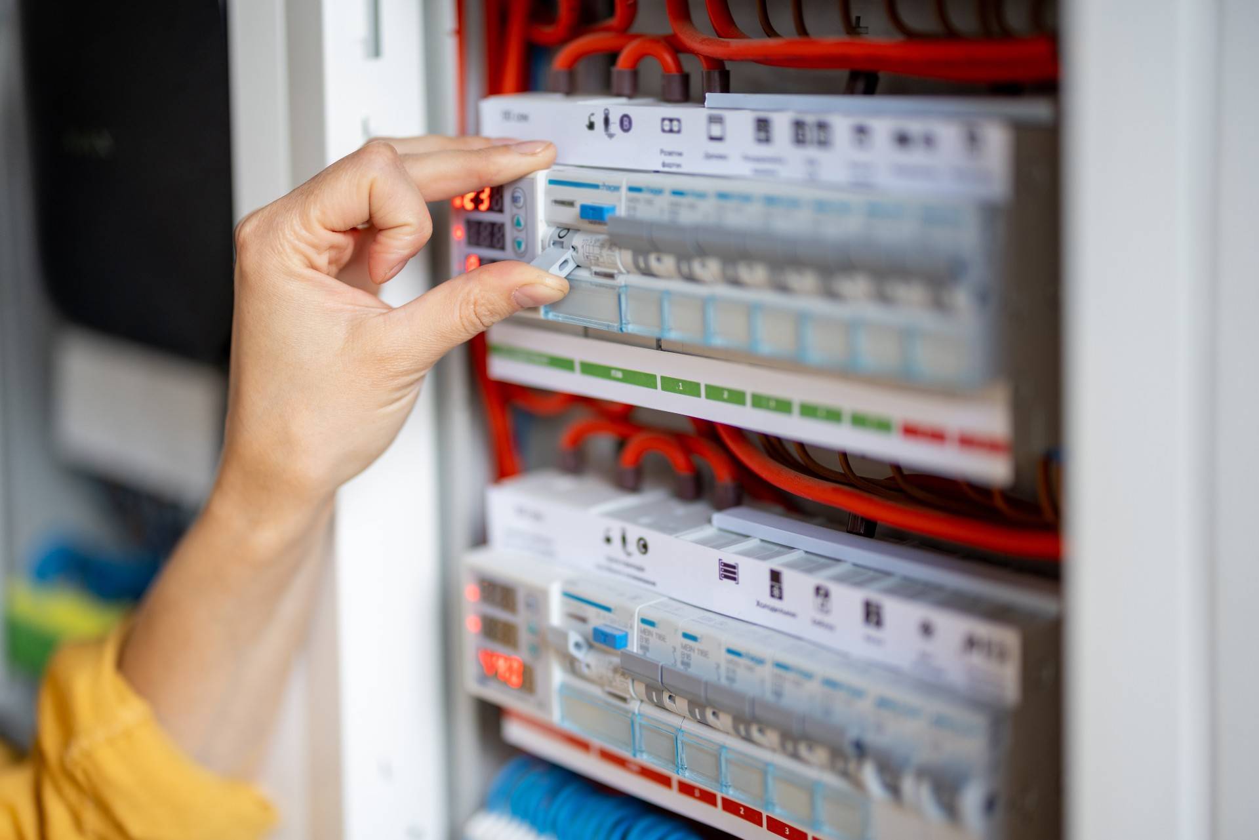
1. How far into the scene is the white label strip at (767, 606), counting from the camera?
Approx. 67.0 cm.
